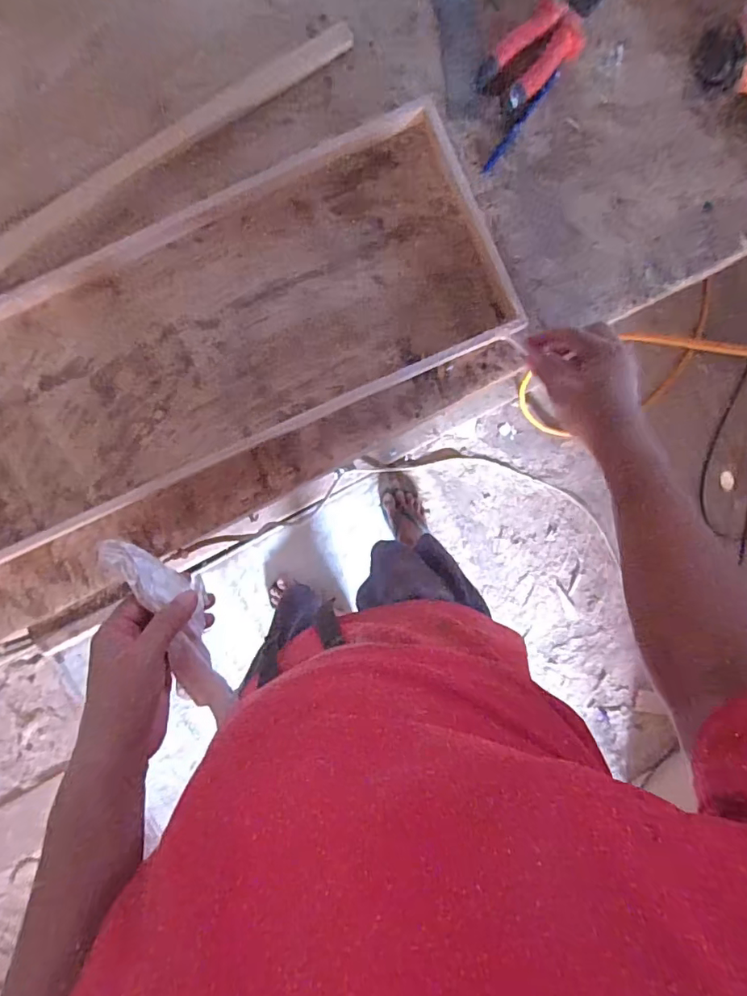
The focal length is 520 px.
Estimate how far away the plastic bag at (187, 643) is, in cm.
45.6
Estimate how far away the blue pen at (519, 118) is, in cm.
55.1
